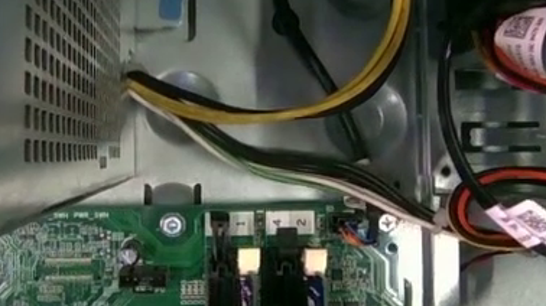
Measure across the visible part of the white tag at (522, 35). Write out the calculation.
Real size ≈ 1.4 cm
Edge pixels: (519, 66), (525, 12)
Size in the image = √((525 − 519)² + (66 − 12)²) = 54 px
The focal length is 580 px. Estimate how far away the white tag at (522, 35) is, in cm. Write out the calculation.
Depth = focal length × real size ÷ size in the image = 580 × 1.4 ÷ 54 = 15.0 cm
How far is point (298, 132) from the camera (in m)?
0.205
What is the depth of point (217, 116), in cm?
16.7
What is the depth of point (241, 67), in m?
0.206
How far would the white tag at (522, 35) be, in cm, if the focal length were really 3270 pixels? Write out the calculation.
Depth = focal length × real size ÷ size in the image = 3270 × 1.4 ÷ 54 = 84.8 cm
